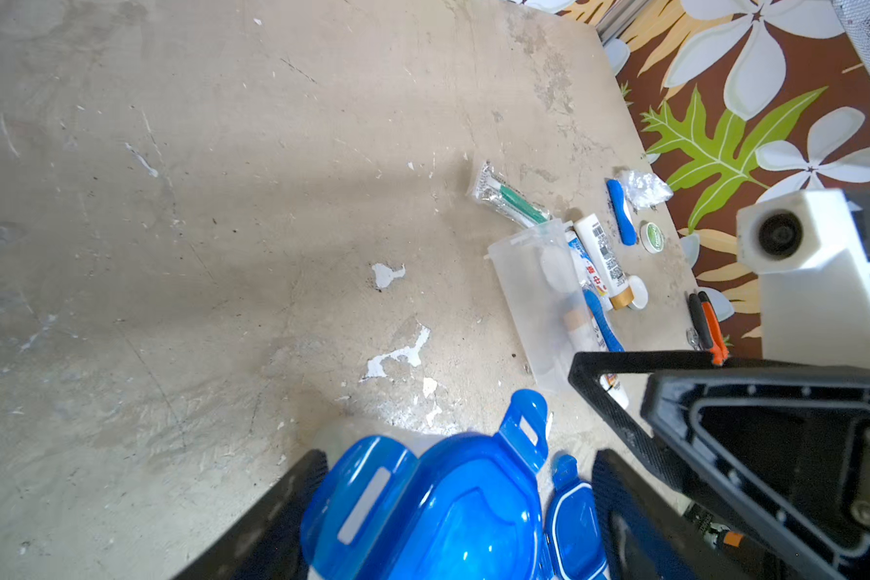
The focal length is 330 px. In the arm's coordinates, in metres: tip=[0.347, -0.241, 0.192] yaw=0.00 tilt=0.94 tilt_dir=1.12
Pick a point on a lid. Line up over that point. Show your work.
Lid: at (573, 532)
Where the gripper would land: (342, 433)
Offset right in the picture ~ 0.227 m
Offset up in the picture ~ -0.091 m
Picture right, in the arm's axes = (cos(yaw), sin(yaw)) = (cos(0.00), sin(0.00)) = (1.000, 0.000)
Picture up, in the arm's axes = (-sin(yaw), cos(yaw)) = (0.000, 1.000)
Move = offset right * picture right + offset up * picture up = 0.227 * (1.000, 0.000) + (-0.091) * (0.000, 1.000) = (0.227, -0.091) m
Target = tip + move = (0.347, -0.241) + (0.227, -0.091) = (0.574, -0.332) m
Distance to move = sqrt(0.227**2 + (-0.091)**2) = 0.245 m
Already lined up (within 0.02 m)? 0.245 >= 0.02, so no
